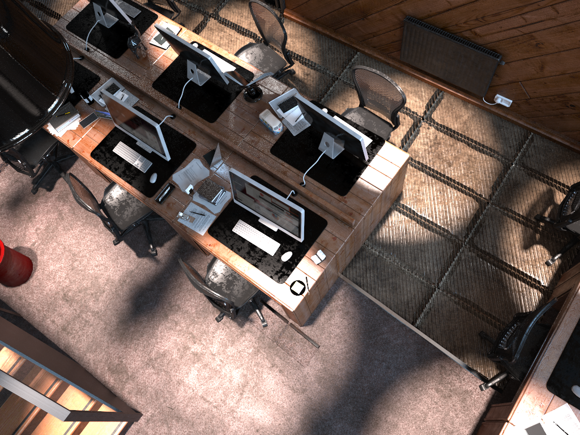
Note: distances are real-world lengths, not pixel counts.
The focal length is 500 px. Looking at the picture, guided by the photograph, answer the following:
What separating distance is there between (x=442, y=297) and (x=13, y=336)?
150 inches

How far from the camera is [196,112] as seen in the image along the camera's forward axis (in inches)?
193

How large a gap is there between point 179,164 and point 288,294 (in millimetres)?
1629

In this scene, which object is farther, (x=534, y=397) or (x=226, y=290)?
(x=226, y=290)

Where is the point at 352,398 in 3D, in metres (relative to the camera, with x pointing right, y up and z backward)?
(0.55, -1.60, -4.45)

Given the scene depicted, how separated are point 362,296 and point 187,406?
191cm

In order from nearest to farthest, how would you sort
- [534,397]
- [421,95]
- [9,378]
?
[9,378] → [534,397] → [421,95]

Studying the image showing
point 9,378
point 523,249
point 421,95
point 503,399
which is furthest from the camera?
point 421,95

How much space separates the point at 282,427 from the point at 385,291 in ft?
5.09

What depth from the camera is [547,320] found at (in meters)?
4.51

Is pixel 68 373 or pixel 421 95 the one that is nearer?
pixel 68 373

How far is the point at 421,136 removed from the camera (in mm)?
5367

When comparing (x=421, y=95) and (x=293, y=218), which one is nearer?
(x=293, y=218)

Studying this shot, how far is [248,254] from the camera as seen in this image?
169 inches

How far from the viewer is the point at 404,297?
4738 millimetres

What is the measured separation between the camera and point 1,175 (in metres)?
5.80

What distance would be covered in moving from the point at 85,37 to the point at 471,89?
416 centimetres

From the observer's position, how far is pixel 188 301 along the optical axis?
497cm

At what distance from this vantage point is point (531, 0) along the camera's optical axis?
406 centimetres

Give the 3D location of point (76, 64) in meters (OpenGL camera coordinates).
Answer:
(-2.26, 1.63, -5.33)

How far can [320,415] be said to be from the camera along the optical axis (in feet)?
14.6

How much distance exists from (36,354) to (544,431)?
13.1 ft

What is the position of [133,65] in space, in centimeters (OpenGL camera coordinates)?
(-163, 159, -524)
